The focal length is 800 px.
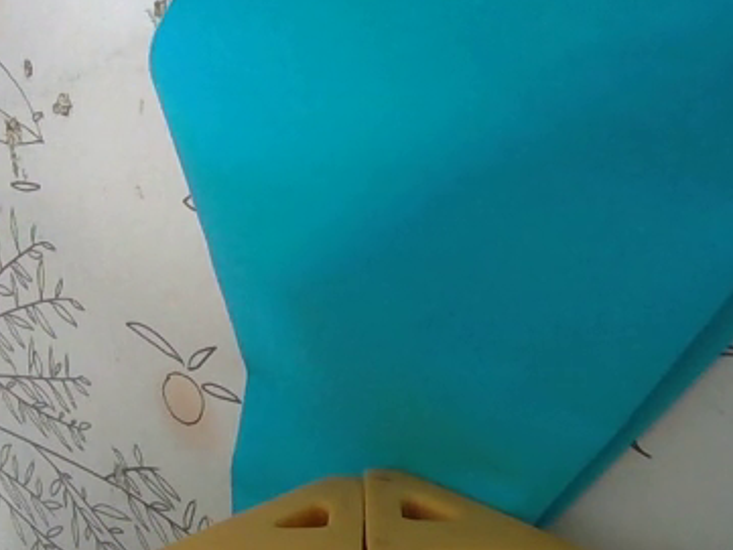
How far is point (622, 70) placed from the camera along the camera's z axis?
64 millimetres

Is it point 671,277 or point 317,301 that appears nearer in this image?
point 671,277

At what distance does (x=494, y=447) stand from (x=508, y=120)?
0.03 m

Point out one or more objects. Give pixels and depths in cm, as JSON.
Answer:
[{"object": "paper", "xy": [563, 104], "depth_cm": 6.7}]

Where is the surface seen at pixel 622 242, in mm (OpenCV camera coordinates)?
(22, -3, 68)

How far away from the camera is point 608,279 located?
0.07 metres

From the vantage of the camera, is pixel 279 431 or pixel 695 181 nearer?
pixel 695 181

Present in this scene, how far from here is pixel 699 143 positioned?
0.206ft

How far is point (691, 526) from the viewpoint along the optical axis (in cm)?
7.4

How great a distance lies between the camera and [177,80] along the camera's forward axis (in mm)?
94

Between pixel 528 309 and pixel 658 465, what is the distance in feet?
0.06

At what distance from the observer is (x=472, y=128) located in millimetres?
72

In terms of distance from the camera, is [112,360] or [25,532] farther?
[25,532]

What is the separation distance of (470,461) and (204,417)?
0.04 m

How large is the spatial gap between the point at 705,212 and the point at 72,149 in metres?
0.09

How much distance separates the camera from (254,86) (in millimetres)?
86

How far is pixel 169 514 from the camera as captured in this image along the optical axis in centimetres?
12.4

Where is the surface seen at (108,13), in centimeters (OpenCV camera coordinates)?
(-3.4, -3.4, 10.2)
